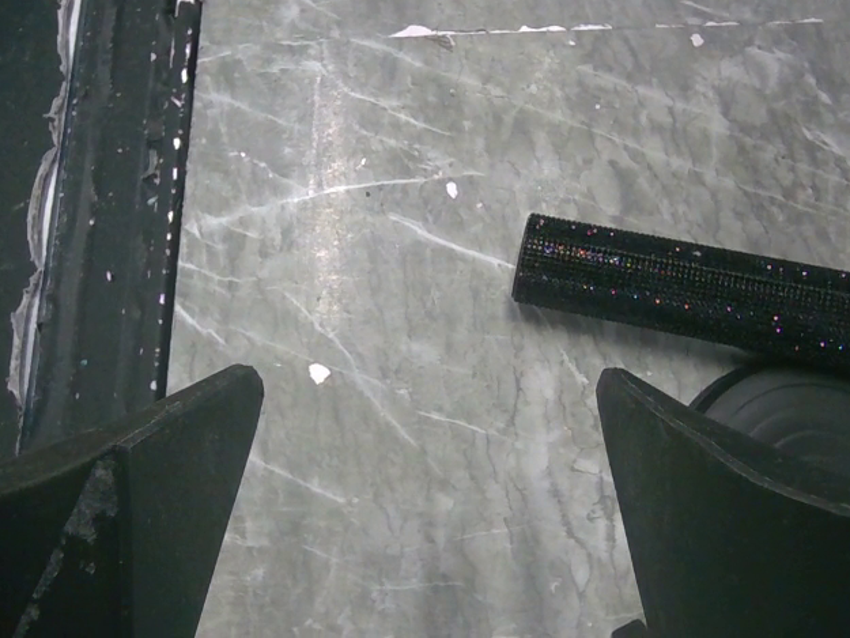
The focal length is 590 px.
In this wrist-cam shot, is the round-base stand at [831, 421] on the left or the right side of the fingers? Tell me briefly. It's right for the round-base stand at [831, 421].
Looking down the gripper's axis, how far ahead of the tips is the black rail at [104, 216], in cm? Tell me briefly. That'd be 14.0 cm.
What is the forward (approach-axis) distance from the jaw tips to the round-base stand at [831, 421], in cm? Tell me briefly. Roughly 3.7 cm.
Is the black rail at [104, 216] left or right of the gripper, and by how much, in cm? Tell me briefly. 16.5 cm to the left.
